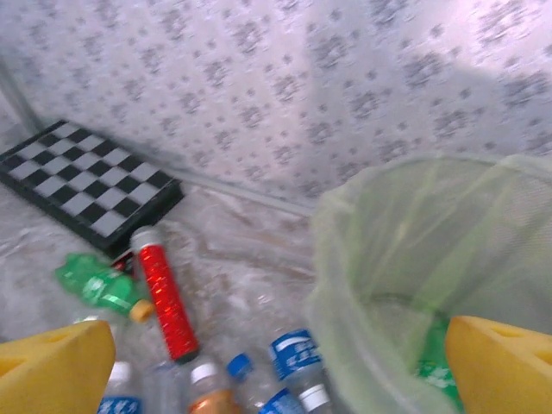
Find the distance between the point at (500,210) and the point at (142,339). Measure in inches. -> 19.2 inches
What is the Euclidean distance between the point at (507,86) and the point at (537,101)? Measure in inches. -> Somewhere around 1.6 inches.
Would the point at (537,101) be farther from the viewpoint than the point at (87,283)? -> no
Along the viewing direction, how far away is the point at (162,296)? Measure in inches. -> That's 19.2 inches.
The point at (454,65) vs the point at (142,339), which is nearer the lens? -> I'd say the point at (454,65).
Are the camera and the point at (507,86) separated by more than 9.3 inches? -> yes
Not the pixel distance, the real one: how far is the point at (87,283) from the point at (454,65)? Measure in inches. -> About 22.0 inches apart.
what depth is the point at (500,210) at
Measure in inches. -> Close to 13.7 inches.
